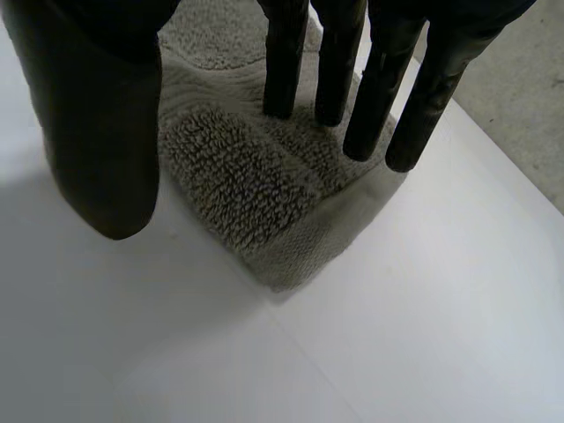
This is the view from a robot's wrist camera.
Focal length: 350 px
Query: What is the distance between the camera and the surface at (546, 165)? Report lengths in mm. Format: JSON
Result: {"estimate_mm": 513}
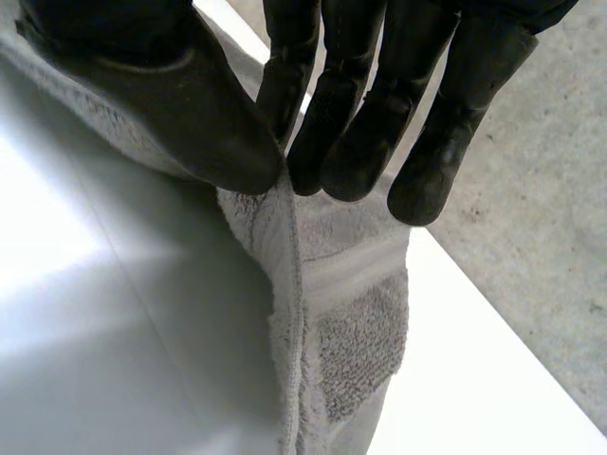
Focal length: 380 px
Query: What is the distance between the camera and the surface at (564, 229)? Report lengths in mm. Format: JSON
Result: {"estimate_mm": 525}
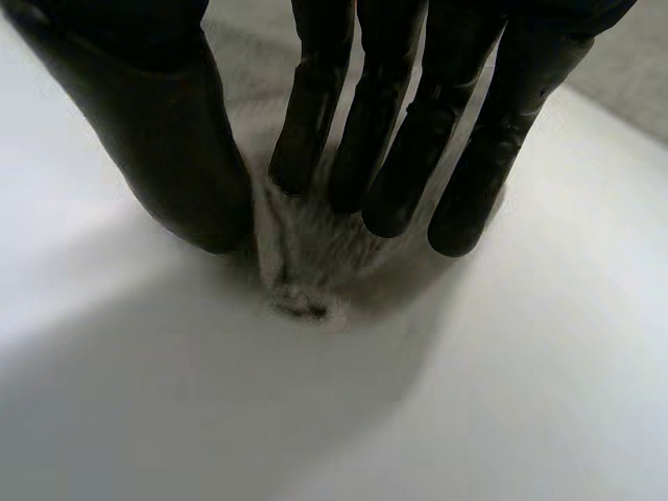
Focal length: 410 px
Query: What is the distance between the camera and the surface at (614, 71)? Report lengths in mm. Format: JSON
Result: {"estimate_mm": 500}
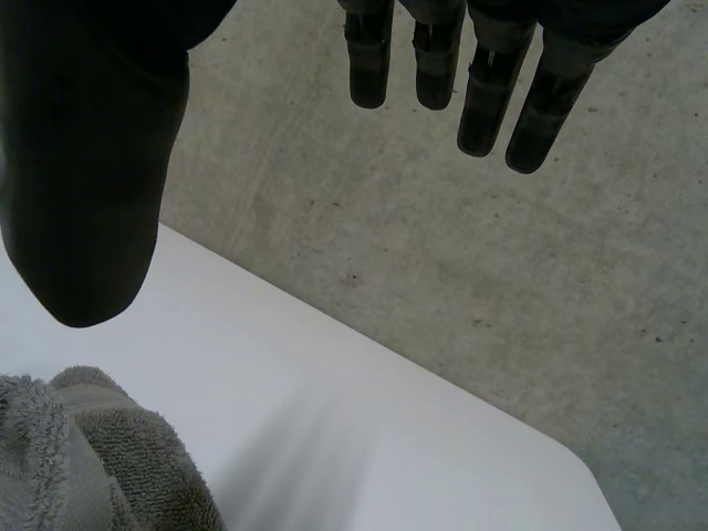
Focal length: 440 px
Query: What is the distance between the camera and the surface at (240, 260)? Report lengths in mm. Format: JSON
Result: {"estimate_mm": 729}
